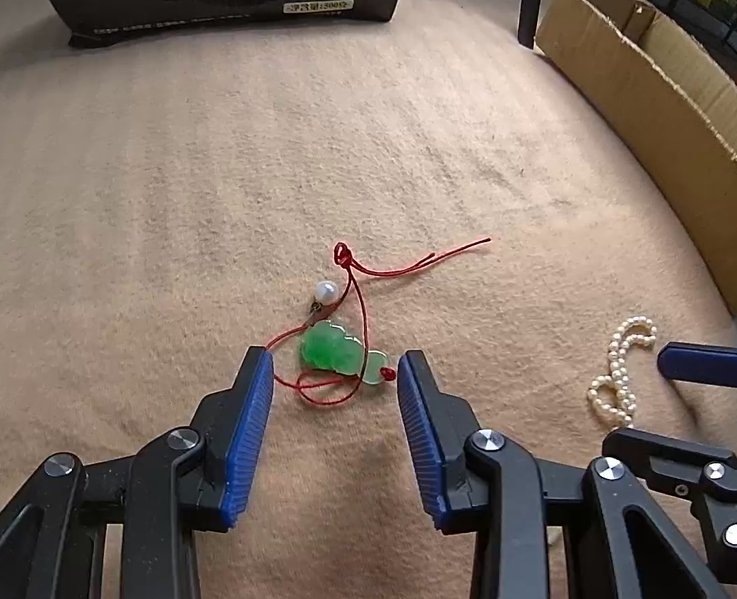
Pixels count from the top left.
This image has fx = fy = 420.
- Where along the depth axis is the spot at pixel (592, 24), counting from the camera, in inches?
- Roughly 7.8 inches.
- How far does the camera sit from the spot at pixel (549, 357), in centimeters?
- Roughly 15.7 centimeters.
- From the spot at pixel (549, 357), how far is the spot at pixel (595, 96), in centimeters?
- Roughly 19.6 centimeters.
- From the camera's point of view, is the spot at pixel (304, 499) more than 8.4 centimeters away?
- Yes.
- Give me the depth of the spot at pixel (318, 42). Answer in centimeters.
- Roughly 21.7 centimeters.
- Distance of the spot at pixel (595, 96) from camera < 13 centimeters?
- No.
